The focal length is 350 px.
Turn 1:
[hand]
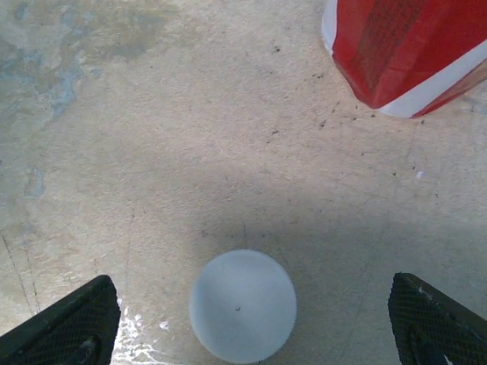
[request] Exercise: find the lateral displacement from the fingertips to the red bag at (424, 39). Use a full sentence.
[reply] The sideways correction needed to align the end effector with the red bag at (424, 39) is 49 mm right.
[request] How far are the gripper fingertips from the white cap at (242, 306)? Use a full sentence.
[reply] From the fingertips, the distance to the white cap at (242, 306) comes to 34 mm.
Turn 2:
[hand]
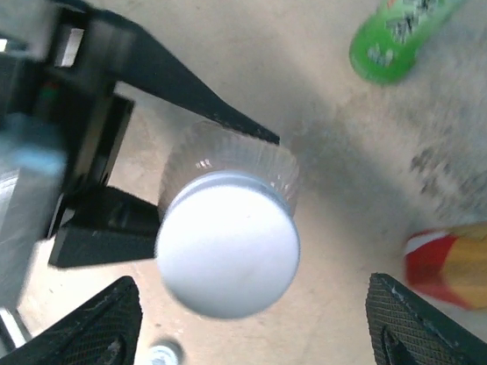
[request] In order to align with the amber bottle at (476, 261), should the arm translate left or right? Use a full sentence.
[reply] The amber bottle at (476, 261) lies to the gripper's right.
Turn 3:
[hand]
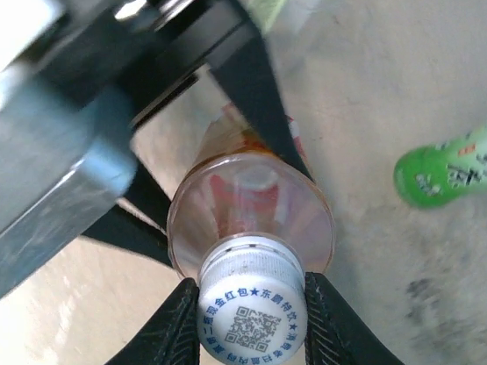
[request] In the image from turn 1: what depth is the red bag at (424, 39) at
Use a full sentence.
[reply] Relative to the camera, the red bag at (424, 39) sits at a depth of 99 mm.
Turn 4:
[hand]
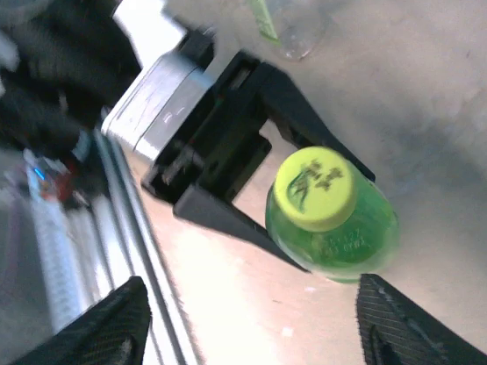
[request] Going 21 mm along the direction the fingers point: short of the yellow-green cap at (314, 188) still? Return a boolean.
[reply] True
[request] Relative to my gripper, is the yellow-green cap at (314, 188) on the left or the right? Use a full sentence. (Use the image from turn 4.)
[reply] In the photo, the yellow-green cap at (314, 188) is found to the right of the gripper.
